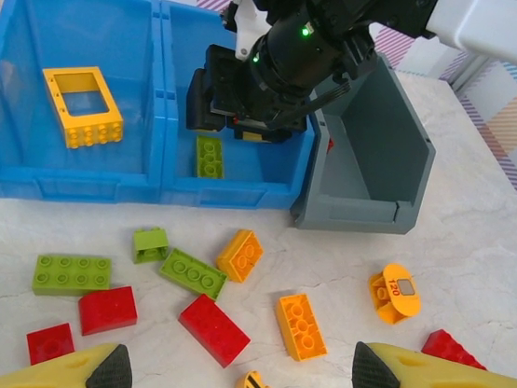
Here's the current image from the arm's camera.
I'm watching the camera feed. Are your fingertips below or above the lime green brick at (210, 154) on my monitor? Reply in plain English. In the image, the fingertips are below the lime green brick at (210, 154).
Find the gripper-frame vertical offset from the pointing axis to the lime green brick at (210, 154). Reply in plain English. Shift 43 mm down.
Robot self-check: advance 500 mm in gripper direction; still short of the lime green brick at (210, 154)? nope
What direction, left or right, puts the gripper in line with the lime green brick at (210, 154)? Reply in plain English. Confirmed: left.
